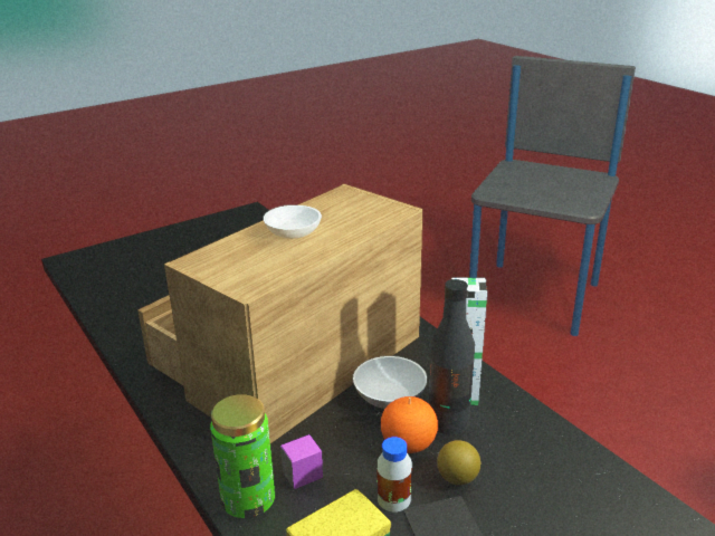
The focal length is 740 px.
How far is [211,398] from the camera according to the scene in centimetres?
107.8

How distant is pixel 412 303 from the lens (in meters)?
1.23

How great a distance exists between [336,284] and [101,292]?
0.60 meters

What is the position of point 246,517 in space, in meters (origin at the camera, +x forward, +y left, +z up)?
(0.924, 0.139, -0.311)

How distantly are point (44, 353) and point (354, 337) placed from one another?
5.888ft

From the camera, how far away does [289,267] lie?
1.01m

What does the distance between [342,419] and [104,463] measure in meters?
1.24

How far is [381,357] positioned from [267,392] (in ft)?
0.74

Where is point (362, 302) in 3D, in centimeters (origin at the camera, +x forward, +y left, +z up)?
(111.7, -0.8, -5.1)

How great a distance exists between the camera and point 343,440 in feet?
3.46

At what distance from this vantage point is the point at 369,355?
46.36 inches

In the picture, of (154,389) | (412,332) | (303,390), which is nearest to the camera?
(303,390)

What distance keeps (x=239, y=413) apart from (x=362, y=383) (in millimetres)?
300

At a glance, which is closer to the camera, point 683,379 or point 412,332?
point 412,332

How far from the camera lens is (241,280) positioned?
0.98 metres

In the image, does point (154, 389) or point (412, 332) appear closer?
point (154, 389)

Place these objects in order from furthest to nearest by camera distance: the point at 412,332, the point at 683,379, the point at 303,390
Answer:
the point at 683,379 → the point at 412,332 → the point at 303,390

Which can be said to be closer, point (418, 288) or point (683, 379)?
point (418, 288)

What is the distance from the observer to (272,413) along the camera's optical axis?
103.2cm

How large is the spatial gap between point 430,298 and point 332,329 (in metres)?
1.78

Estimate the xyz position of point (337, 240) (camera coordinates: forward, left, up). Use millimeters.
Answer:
(1079, 28, 40)

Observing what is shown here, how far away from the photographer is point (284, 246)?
106.6 cm

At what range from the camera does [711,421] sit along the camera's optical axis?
2.19 m
